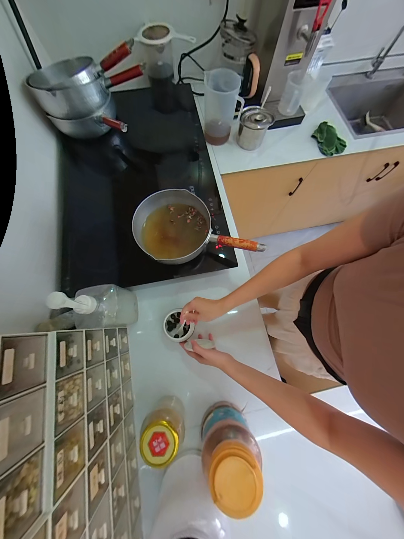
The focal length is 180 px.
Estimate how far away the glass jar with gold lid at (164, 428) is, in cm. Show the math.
Edge pixels: (168, 395), (158, 468)
True size ≈ 19.2 cm
Apparent size = √((168 - 158)² + (468 - 395)²) = 74 px
Depth = focal length × true size / apparent size = 180 × 19.2 / 74 = 46.7 cm
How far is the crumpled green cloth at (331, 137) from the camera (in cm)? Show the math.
Edge pixels: (319, 124), (342, 153)
True size ≈ 17.5 cm
Apparent size = √((342 - 319)² + (153 - 124)²) = 37 px
Depth = focal length × true size / apparent size = 180 × 17.5 / 37 = 85.1 cm
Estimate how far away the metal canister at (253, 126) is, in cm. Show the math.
Edge pixels: (264, 108), (240, 148)
True size ≈ 20.9 cm
Apparent size = √((264 - 240)² + (148 - 108)²) = 47 px
Depth = focal length × true size / apparent size = 180 × 20.9 / 47 = 80.0 cm
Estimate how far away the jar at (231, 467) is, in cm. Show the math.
Edge pixels: (227, 401), (234, 519)
True size ≈ 28.9 cm
Apparent size = √((234 - 227)² + (519 - 401)²) = 118 px
Depth = focal length × true size / apparent size = 180 × 28.9 / 118 = 44.1 cm
